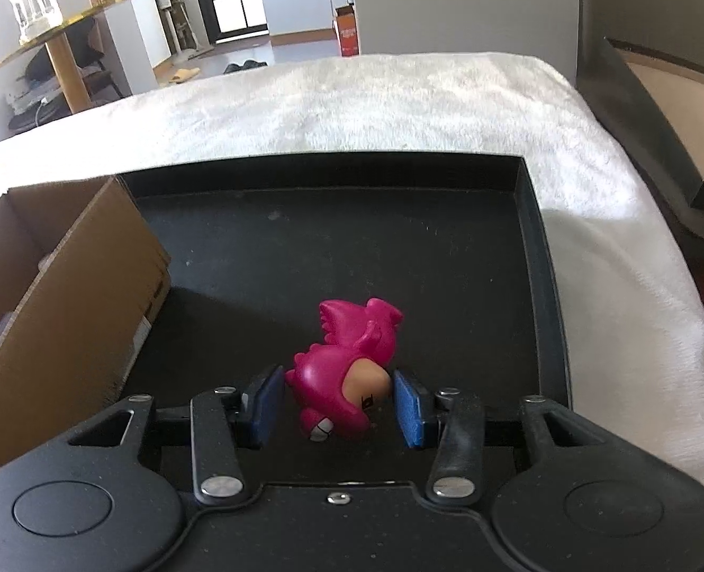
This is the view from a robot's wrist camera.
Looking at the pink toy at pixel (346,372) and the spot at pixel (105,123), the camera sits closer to the pink toy at pixel (346,372).
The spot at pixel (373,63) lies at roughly 515 millimetres from the camera.
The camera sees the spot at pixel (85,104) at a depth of 878 millimetres.
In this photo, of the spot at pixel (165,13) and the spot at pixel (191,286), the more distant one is the spot at pixel (165,13).
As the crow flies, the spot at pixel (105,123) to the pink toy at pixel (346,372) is 696 millimetres.
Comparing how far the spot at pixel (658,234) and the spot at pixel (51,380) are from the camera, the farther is the spot at pixel (658,234).
